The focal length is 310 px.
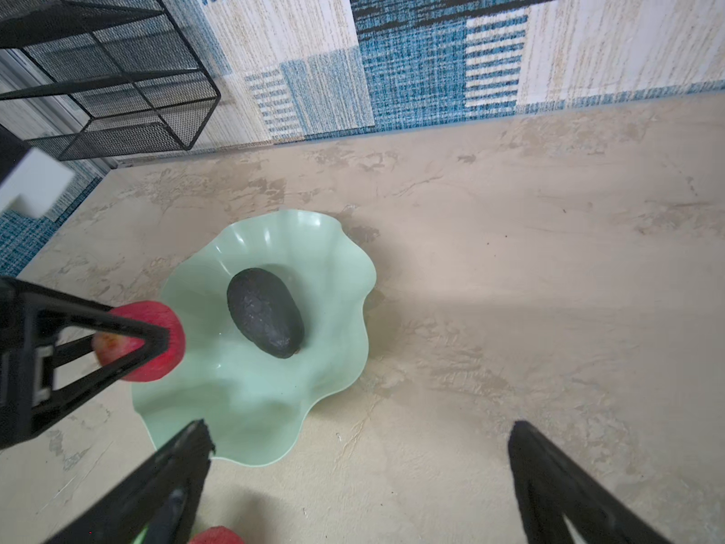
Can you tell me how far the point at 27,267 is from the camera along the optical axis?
52.9cm

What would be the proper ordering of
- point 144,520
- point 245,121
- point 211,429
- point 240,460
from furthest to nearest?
point 245,121 → point 211,429 → point 240,460 → point 144,520

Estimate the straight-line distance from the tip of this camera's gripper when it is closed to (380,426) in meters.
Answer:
0.17

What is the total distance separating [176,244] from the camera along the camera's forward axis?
45.7 cm

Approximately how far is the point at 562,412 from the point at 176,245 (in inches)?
19.74

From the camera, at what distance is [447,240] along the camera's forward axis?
0.34m

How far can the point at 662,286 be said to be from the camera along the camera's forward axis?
257 mm

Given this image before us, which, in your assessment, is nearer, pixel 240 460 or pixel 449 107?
pixel 240 460

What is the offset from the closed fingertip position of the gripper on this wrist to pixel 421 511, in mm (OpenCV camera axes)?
(43, 108, 123)

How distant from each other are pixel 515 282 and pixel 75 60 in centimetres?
76.1

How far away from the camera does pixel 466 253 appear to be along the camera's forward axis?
1.049 ft

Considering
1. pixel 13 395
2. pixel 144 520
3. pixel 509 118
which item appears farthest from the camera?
pixel 509 118

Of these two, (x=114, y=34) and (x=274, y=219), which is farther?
(x=114, y=34)

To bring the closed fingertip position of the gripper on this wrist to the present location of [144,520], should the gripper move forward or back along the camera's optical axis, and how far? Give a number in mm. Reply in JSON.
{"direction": "back", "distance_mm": 28}

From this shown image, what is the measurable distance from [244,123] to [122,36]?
0.20m

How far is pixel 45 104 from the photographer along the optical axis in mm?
588

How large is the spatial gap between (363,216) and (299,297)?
0.419 feet

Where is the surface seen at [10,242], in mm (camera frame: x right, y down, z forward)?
(-663, -52, 568)

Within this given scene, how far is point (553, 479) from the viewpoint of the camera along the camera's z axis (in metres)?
0.07

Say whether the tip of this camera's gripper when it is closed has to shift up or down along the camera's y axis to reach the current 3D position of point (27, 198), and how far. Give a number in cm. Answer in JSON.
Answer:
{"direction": "up", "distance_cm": 8.7}

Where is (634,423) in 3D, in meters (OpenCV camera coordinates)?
(0.188, 0.098, 0.214)

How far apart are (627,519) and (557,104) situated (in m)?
0.50

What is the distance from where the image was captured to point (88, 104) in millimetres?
576

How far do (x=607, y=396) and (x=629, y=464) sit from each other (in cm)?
4.0

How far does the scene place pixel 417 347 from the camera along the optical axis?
28.0cm

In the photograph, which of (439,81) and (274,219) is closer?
(274,219)

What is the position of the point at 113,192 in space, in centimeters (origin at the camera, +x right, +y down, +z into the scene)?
(-49.6, -14.8, 60.1)
